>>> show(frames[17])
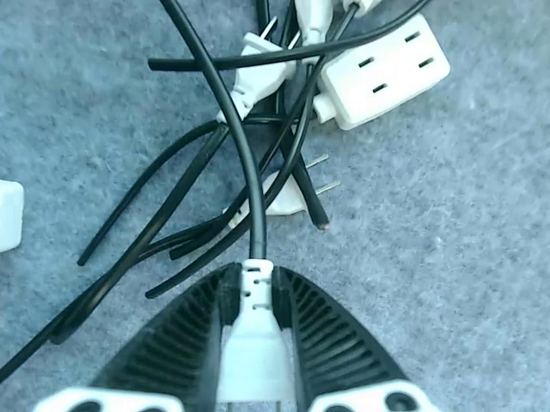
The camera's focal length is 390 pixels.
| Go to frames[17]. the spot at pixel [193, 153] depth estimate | 17.4 centimetres |
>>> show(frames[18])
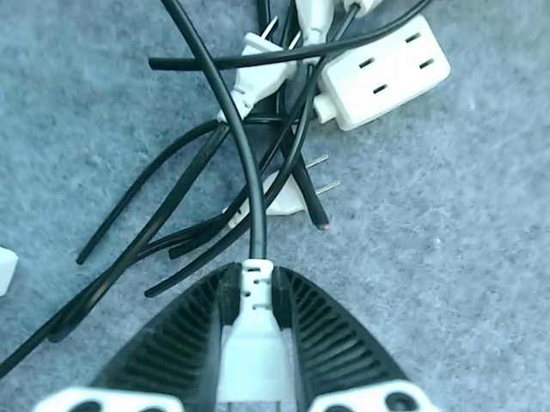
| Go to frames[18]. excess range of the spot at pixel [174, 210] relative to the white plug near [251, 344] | 7.1 centimetres |
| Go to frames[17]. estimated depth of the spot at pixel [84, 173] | 17.1 centimetres |
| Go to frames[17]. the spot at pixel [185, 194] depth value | 15.8 centimetres |
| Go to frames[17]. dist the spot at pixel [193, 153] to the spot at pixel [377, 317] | 11.4 centimetres |
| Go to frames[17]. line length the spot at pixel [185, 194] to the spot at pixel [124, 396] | 9.5 centimetres |
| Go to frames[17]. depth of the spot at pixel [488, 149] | 18.3 centimetres |
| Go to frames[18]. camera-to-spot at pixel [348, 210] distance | 18.0 centimetres |
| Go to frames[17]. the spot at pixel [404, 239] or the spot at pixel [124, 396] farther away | the spot at pixel [404, 239] |
